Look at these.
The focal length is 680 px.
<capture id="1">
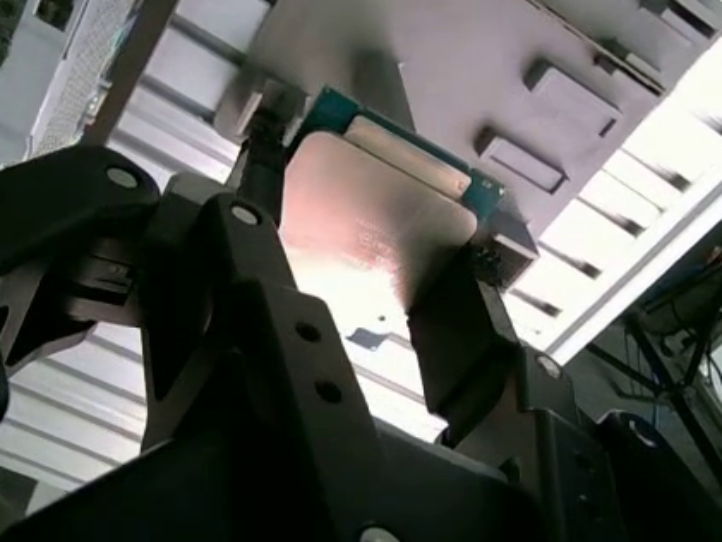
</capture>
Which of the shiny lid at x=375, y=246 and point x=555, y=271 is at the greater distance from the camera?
Point x=555, y=271
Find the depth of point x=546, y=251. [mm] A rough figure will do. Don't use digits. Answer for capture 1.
Four hundred seventy-one millimetres
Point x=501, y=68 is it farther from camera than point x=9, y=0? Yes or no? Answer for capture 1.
Yes
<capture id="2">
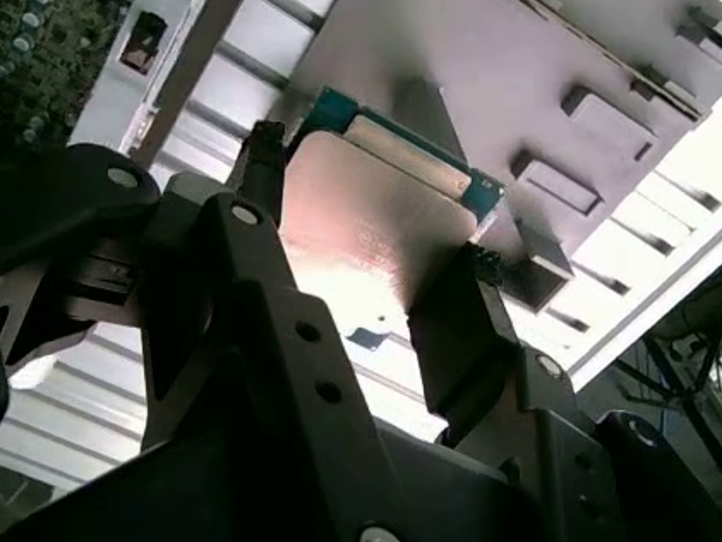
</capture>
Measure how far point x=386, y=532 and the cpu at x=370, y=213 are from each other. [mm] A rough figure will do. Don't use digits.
Eighty-five millimetres
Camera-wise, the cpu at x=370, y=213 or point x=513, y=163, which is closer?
The cpu at x=370, y=213
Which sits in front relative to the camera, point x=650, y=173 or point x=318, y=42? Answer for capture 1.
Point x=318, y=42
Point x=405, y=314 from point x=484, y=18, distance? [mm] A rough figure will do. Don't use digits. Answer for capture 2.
Two hundred sixty-eight millimetres
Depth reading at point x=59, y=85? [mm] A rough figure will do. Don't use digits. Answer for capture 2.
Three hundred sixty-four millimetres
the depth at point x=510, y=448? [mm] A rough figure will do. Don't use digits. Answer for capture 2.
One hundred three millimetres
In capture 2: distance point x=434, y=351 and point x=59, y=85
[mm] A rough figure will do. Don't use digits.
Three hundred ten millimetres
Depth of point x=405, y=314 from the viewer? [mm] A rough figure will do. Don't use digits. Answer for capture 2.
One hundred fifty-eight millimetres
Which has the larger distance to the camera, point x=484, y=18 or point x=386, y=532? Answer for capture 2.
Point x=484, y=18
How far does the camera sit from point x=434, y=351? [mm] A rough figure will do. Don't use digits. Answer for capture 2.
One hundred forty-four millimetres
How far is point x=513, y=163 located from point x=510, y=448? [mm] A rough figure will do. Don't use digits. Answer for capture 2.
Three hundred forty millimetres
